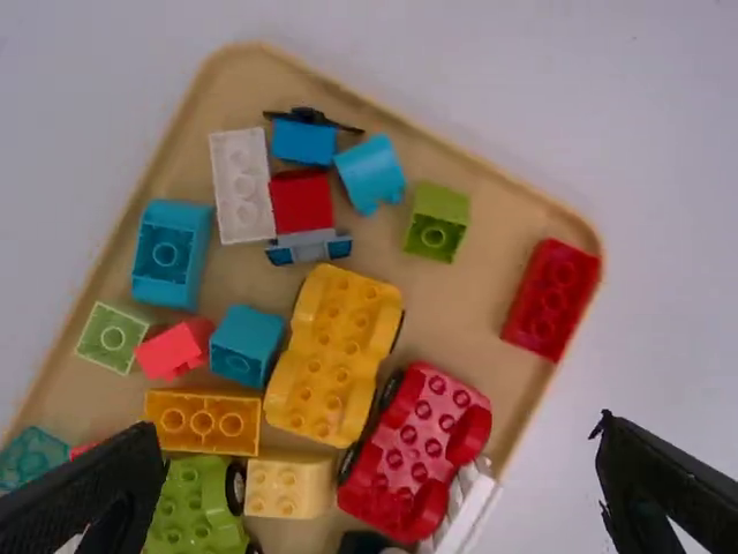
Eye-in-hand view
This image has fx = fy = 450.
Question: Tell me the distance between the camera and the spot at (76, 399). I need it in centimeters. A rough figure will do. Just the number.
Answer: 27

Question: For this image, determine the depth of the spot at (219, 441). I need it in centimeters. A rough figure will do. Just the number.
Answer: 25

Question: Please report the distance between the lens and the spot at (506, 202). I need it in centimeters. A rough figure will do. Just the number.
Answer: 28

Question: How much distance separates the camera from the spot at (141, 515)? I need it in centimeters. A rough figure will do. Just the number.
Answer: 9

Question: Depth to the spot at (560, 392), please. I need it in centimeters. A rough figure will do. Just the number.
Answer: 28

